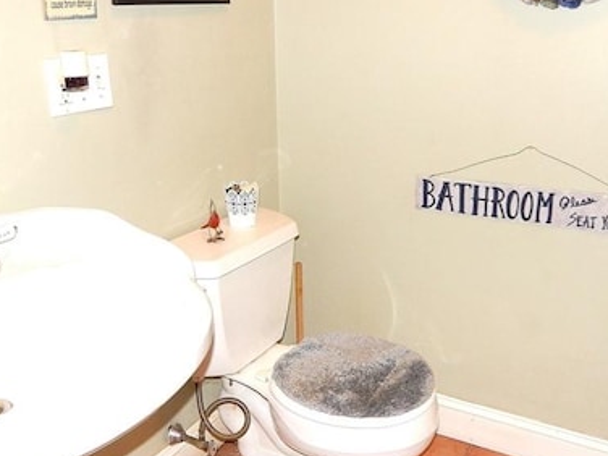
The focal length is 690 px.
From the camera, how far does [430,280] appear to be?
2048mm

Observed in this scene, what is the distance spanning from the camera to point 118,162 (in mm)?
1634

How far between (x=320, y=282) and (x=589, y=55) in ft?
3.46

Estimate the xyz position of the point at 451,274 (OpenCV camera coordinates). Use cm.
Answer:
(44, 14, 201)

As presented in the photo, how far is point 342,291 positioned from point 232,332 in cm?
54

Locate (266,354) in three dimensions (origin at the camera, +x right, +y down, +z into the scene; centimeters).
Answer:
(-11, 36, 193)

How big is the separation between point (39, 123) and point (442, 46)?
3.41ft

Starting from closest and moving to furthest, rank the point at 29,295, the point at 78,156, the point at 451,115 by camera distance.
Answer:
the point at 29,295 < the point at 78,156 < the point at 451,115

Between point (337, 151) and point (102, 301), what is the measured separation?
977 millimetres

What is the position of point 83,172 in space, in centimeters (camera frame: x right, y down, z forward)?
(-49, -13, 155)

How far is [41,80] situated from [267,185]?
875 mm

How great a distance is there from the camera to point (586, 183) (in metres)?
1.74

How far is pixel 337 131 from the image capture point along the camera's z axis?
2.06 m

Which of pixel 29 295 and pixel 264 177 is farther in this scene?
pixel 264 177

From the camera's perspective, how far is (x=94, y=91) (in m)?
1.53

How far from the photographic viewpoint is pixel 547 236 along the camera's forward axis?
72.3 inches

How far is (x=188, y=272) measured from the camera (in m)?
1.35

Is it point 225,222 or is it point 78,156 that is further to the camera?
point 225,222

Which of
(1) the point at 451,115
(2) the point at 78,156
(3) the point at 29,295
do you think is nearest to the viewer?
(3) the point at 29,295

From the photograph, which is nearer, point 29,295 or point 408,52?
point 29,295

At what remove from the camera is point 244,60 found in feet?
6.46

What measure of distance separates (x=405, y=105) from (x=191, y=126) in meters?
0.60

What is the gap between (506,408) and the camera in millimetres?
2068
